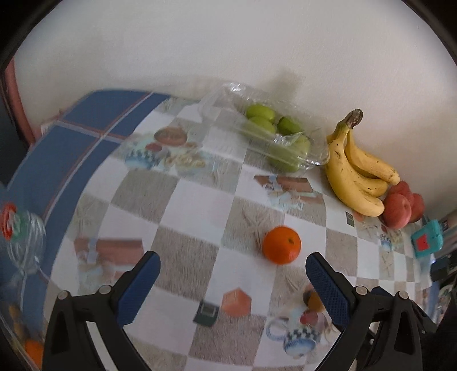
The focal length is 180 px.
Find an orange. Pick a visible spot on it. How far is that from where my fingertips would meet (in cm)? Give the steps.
Where the fingertips would meet: at (231, 246), depth ≈ 13.1 cm
Orange: at (281, 245), depth ≈ 15.8 cm
Forward = object depth − fingertip depth = 15.8 − 13.1 = 2.7 cm
Right of the fingertips ≈ 4.8 cm
Down from the fingertips ≈ 0.7 cm
Total distance = √(forward² + right² + down²) = √(2.7² + 4.8² + 0.7²) = 5.6 cm
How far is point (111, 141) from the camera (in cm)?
21.5
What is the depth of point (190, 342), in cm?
12.3
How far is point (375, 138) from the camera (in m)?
0.26
